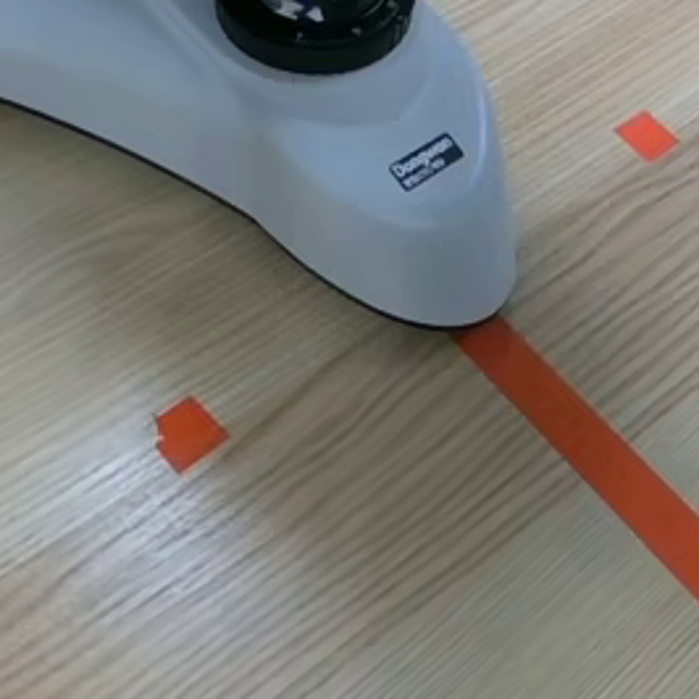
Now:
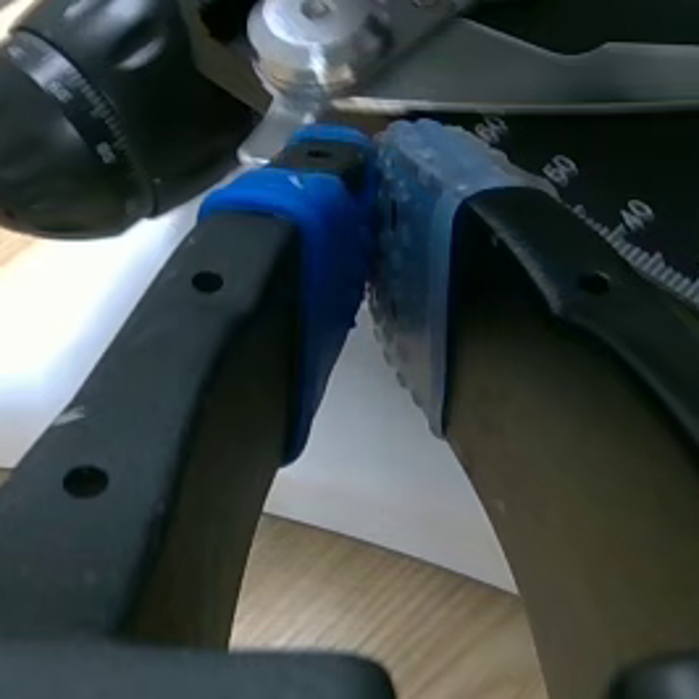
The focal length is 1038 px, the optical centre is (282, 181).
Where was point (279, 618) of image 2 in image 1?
[12, 175]
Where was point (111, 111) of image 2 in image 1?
out of view
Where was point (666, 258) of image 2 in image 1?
out of view
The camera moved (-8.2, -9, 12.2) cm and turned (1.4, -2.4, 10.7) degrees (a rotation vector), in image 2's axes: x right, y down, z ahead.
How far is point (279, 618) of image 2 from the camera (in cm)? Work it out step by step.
In image 1: (12, 175)
Lens distortion: small
Without the rotation = (12, 175) rotated by (-1.4, 2.4, -10.7) degrees = (63, 246)
Parallax in y = 246 - 618 = -372 px
Pixels from centre = 246 - 181 = 65 px
Depth = (focal length * move down - pixels from centre * move ahead) / parallax = (1038 * (-9) - 65 * 12.2) / (-372) = (-9342 - 793) / (-372) = -10135 / (-372) = 27.2 cm
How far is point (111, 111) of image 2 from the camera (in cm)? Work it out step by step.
In image 1: out of view, so can't triangulate
Depth ~ 19.6 cm
